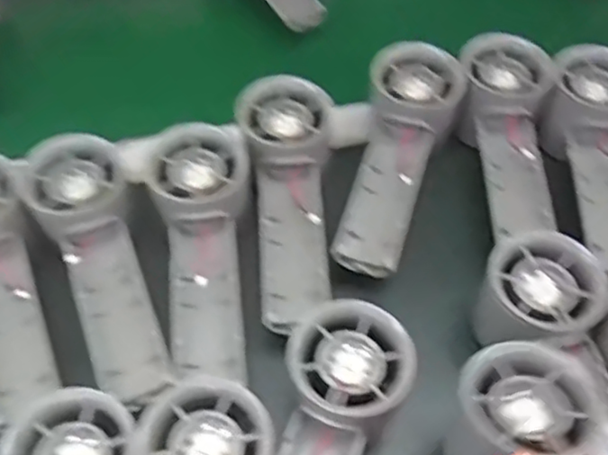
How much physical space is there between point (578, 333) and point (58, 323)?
27.6cm

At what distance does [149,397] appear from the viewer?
33.0cm

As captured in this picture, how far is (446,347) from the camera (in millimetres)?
379

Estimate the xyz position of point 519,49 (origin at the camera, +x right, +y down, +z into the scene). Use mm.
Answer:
(141, -117, 435)

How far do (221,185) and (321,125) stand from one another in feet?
0.242

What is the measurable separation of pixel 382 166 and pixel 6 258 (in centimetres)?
22.7

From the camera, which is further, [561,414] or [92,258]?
[92,258]

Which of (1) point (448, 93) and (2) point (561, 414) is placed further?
(1) point (448, 93)

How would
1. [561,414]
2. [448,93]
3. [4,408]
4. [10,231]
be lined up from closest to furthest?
[561,414] → [4,408] → [10,231] → [448,93]

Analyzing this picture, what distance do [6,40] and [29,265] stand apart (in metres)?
0.636

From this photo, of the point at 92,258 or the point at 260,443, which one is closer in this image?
the point at 260,443

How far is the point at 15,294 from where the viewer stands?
35.5 centimetres

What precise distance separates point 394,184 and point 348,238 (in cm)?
4.8

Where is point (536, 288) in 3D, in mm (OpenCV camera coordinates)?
(121, 32, 345)

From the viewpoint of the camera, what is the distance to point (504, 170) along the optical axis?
41.2 centimetres

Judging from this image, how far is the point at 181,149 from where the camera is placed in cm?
39.2

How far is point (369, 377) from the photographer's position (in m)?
0.317

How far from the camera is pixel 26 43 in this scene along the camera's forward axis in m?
0.898

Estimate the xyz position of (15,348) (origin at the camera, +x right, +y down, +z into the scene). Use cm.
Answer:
(-14.9, 6.2, 34.1)

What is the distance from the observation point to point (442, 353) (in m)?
0.379

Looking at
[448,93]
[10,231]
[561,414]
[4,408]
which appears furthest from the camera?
[448,93]

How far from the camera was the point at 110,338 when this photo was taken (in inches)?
13.52

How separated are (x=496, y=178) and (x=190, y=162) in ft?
0.613
